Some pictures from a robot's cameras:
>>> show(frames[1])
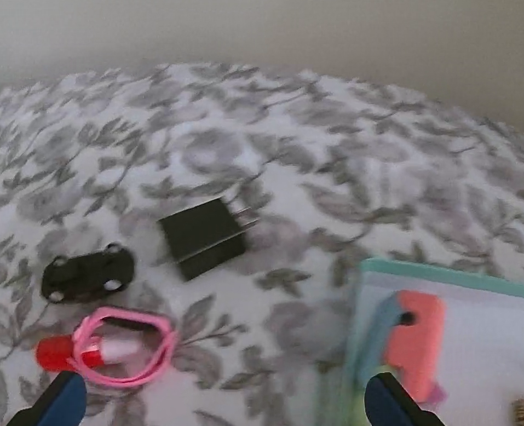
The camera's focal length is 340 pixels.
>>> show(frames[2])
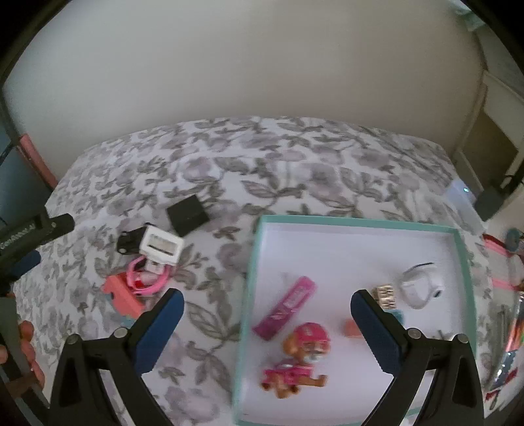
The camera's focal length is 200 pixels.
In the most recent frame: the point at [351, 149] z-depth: 32.7 cm
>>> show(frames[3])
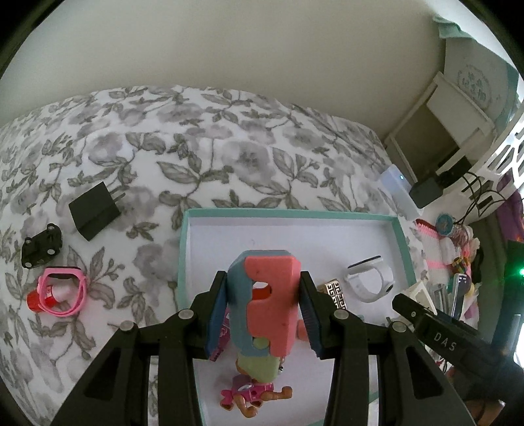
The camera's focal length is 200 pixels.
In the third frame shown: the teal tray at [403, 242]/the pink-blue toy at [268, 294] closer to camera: the pink-blue toy
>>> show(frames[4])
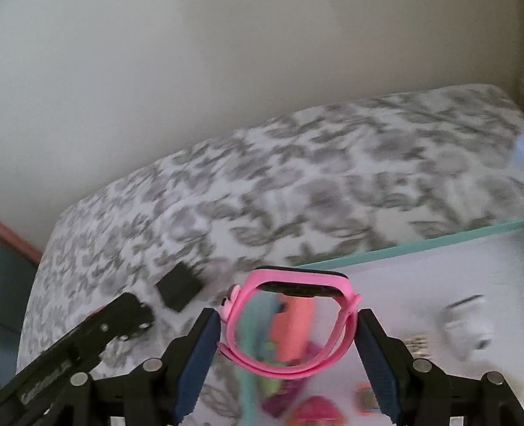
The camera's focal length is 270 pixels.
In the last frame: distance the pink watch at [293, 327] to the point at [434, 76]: 46.3 cm
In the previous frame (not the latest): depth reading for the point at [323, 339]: 6.8 cm
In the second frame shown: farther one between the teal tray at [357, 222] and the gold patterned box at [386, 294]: the teal tray
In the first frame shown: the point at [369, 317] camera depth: 20.4 cm
